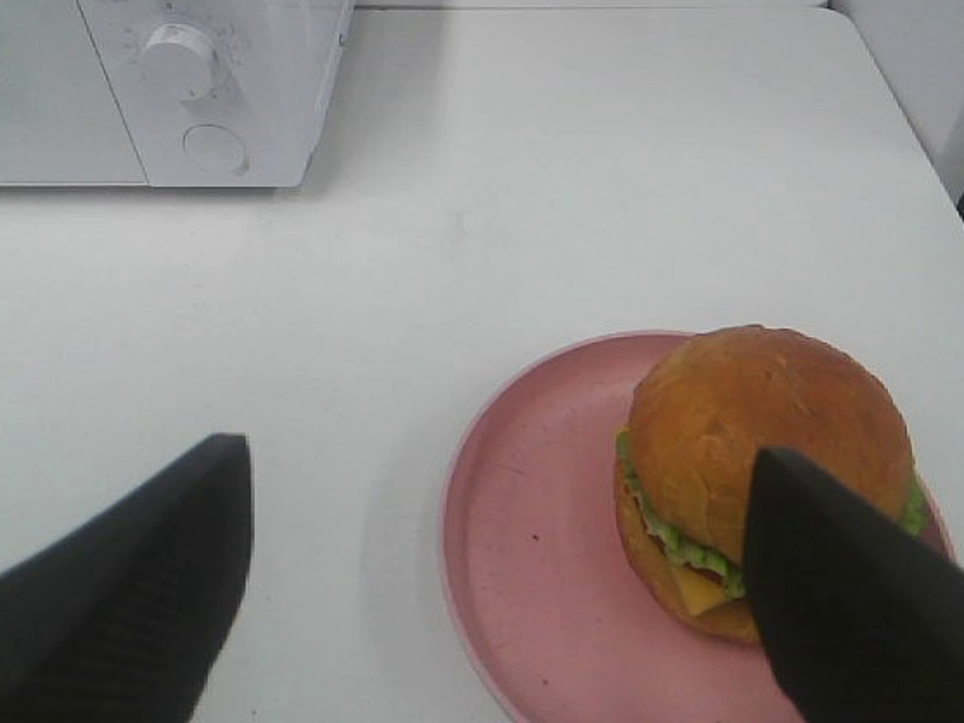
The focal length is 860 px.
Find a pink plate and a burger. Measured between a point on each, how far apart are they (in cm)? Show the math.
Pink plate: at (526, 559), depth ≈ 36.9 cm
Burger: at (755, 414), depth ≈ 30.1 cm
Difference in the image plane ≈ 10.6 cm
Depth difference = 36.9 - 30.1 = 6.8 cm
Total distance = sqrt(difference in the image plane^2 + depth difference^2) = sqrt(10.6^2 + 6.8^2) = 12.6 cm
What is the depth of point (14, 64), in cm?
46.2
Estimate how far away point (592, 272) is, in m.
0.487
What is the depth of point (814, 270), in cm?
48.7
